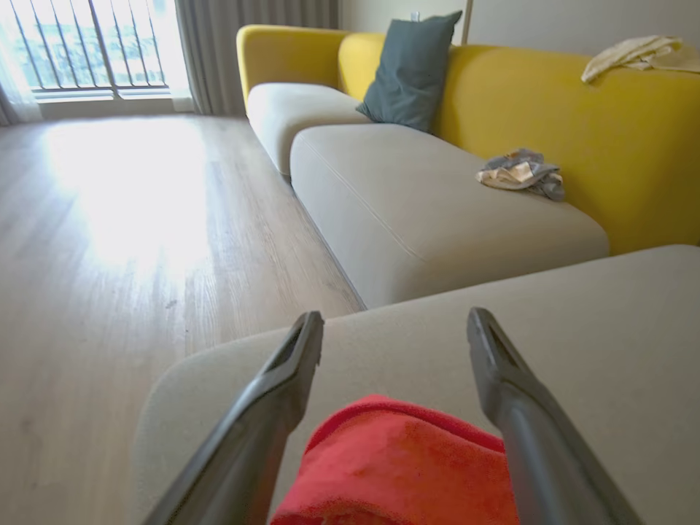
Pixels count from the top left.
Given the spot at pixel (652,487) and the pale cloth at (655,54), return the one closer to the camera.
the spot at pixel (652,487)
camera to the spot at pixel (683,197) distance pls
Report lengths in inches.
around 27.4 in
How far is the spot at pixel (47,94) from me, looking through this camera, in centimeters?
around 272.3 cm
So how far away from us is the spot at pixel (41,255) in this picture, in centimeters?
around 126.3 cm
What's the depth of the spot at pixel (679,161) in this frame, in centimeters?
around 66.1 cm
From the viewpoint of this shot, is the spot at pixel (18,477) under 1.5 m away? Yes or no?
yes
